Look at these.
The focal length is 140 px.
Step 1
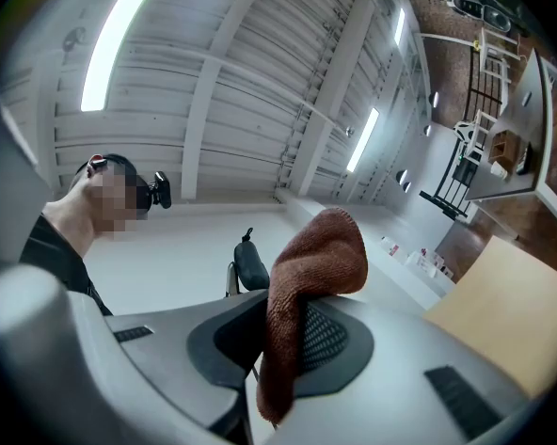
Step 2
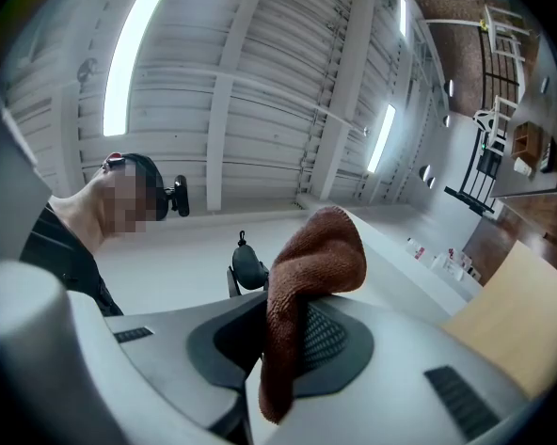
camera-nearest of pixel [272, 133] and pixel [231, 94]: pixel [231, 94]
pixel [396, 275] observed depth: 1.07 m
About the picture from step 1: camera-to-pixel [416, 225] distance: 4.14 m
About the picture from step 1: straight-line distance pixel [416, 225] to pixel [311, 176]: 5.37 m
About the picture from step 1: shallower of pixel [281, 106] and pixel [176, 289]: pixel [176, 289]
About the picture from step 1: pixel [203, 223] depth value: 1.37 m
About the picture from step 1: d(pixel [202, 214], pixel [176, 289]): 0.87 m
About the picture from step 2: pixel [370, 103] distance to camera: 1.73 m
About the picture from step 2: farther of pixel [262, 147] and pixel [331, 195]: pixel [331, 195]
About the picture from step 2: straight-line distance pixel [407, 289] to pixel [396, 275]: 0.18 m
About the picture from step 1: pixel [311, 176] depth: 2.09 m
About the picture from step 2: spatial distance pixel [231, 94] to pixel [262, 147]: 0.71 m
